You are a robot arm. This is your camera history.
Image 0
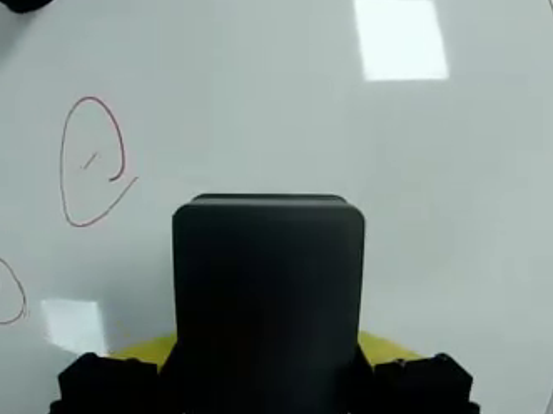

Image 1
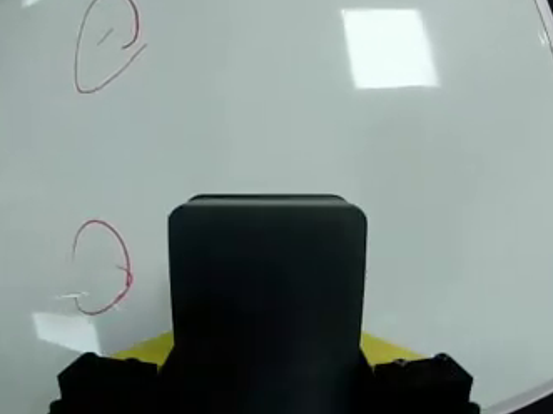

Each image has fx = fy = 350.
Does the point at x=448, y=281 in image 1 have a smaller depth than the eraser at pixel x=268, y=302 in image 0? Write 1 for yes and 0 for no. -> 0
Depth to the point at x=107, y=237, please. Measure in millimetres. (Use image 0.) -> About 193mm
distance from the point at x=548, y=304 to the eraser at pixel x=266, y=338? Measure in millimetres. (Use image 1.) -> About 246mm
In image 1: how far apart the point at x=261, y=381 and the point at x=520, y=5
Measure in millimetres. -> About 302mm
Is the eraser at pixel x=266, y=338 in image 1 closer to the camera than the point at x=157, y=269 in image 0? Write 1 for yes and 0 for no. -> 1
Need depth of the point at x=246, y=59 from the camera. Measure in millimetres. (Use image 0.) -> About 181mm
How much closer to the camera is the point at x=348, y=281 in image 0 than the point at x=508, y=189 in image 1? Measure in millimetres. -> 113mm
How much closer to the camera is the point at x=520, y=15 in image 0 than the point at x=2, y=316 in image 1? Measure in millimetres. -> 31mm
